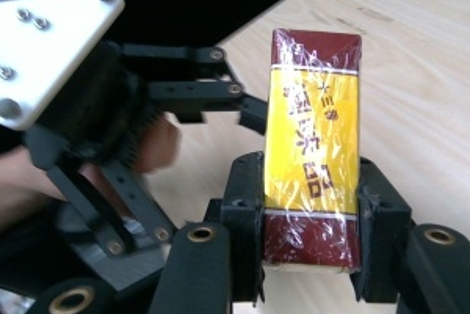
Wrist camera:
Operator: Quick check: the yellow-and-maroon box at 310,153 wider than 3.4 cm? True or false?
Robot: false
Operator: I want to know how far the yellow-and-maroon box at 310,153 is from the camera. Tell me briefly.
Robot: Estimated at 8.6 cm.
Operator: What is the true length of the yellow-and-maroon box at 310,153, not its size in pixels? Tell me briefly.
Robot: I'd say 6.2 cm.
